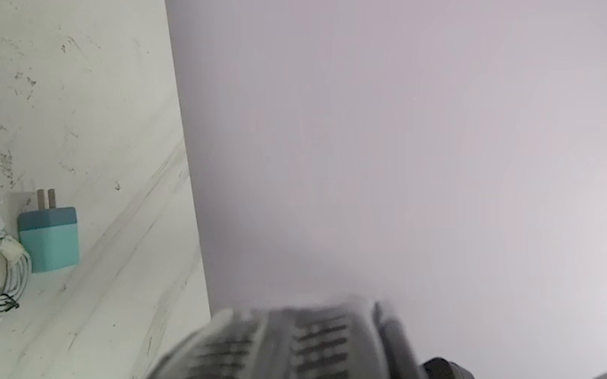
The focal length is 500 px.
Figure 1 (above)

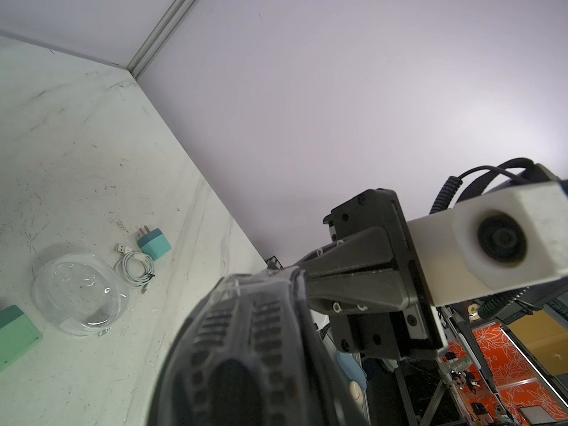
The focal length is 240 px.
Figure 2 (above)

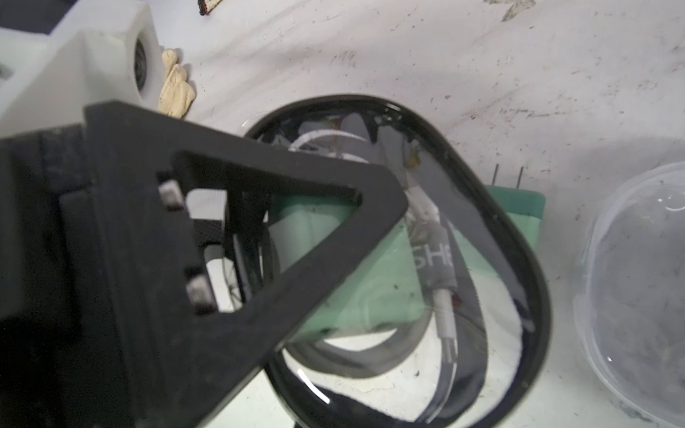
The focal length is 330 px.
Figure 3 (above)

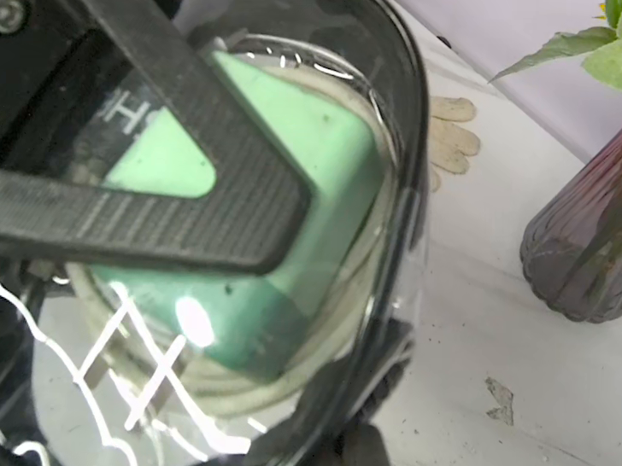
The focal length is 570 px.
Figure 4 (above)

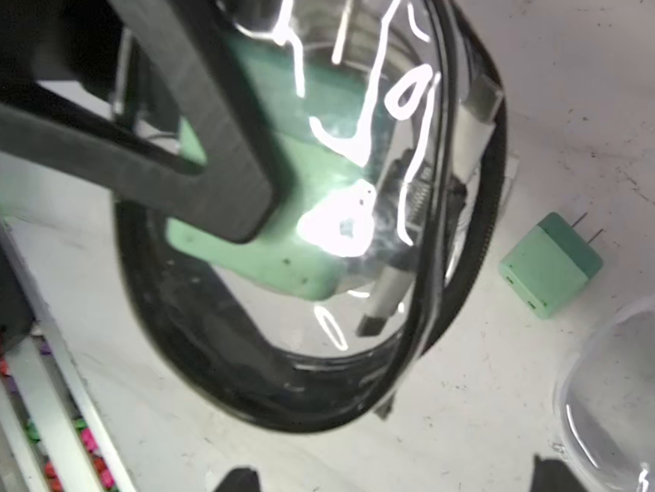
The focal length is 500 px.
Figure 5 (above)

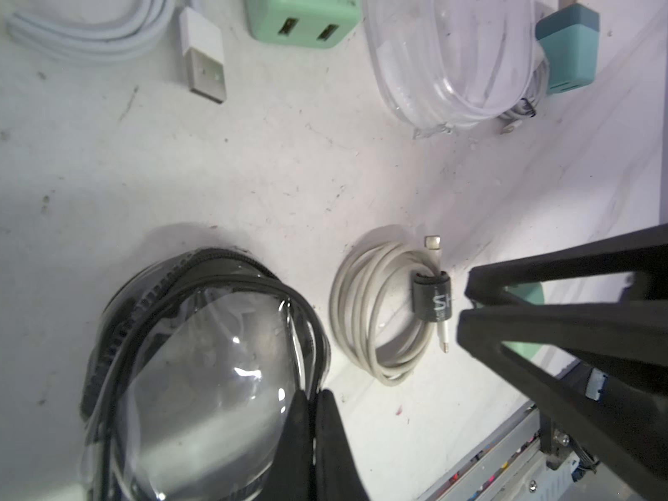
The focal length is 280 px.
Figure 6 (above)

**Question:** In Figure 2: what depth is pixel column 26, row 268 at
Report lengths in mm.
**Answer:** ~274 millimetres

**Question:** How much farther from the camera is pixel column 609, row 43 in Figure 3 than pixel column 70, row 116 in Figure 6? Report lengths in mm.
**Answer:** 130 millimetres

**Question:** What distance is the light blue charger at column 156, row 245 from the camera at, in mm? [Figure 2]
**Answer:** ~422 millimetres

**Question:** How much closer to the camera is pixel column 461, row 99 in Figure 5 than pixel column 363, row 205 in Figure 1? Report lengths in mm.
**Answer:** 685 millimetres

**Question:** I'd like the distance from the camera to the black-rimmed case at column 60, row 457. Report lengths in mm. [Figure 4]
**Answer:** ~98 millimetres

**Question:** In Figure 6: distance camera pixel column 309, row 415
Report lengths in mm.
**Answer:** ~84 millimetres

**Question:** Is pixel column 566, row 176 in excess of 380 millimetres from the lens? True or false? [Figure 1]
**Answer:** true

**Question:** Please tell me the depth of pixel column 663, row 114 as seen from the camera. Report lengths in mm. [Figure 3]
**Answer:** ~193 millimetres

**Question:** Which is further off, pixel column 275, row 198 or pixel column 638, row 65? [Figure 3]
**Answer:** pixel column 638, row 65

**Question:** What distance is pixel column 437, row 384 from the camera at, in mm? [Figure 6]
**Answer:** ~194 millimetres

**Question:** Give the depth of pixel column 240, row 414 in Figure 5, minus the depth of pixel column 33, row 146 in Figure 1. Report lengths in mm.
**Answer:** -320 millimetres

